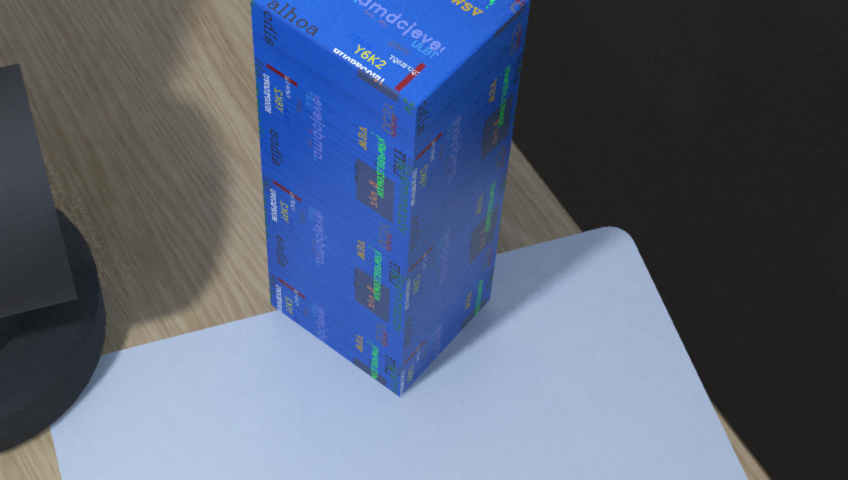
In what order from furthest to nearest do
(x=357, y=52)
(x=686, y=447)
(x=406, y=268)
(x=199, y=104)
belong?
(x=199, y=104)
(x=686, y=447)
(x=406, y=268)
(x=357, y=52)

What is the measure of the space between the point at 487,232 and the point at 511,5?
0.142m

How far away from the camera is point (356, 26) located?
605 millimetres

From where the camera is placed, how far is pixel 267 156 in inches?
26.92

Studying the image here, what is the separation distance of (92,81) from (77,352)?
18.2 cm

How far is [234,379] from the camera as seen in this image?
759 mm

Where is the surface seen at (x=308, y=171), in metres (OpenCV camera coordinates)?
(-0.046, -0.027, 0.669)

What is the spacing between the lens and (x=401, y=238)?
65.6cm

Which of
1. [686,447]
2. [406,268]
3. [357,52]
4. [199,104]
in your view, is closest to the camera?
[357,52]

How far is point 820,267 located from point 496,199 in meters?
0.501

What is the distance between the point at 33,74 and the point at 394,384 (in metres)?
0.260

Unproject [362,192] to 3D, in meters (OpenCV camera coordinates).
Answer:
(-0.024, -0.018, 0.652)

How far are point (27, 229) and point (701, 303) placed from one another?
2.561ft

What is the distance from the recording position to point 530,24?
140.0 cm

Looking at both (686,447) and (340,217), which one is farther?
(686,447)

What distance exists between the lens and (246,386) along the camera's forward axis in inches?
29.83

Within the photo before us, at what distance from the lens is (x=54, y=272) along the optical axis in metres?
0.664

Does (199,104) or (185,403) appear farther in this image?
(199,104)

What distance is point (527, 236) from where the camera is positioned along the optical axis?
2.660 feet

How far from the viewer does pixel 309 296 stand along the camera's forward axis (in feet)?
2.453

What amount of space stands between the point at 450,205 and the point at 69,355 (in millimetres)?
184

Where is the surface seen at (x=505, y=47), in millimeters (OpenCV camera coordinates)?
(30, -71, 624)
